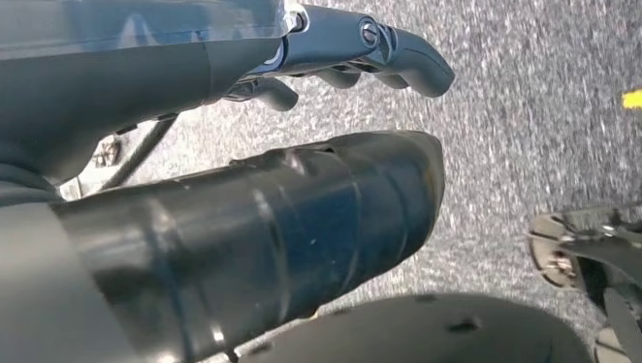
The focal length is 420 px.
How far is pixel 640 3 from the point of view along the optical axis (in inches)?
13.90

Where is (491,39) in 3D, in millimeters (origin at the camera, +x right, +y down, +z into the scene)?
(188, -157, 452)

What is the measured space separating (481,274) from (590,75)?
257mm

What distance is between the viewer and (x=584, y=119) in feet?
1.311

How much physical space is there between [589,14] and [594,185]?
0.166 m

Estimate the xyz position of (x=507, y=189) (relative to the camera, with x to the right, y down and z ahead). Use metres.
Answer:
(0.214, 0.009, 0.468)

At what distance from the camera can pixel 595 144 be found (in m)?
0.396

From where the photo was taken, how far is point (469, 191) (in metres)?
0.501

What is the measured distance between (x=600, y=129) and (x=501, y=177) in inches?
4.41

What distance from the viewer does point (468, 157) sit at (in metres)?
0.495

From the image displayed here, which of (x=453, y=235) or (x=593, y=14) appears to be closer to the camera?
(x=593, y=14)

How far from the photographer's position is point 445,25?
1.599 feet

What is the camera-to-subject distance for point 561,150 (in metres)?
0.420

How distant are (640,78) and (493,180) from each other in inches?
6.80

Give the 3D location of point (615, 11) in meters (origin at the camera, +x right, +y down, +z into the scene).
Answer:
(0.269, -0.156, 0.367)

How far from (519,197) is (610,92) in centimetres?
14.0

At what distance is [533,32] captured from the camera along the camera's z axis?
42.0 cm

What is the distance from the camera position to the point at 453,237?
528 millimetres

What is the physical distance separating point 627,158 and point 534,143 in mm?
87
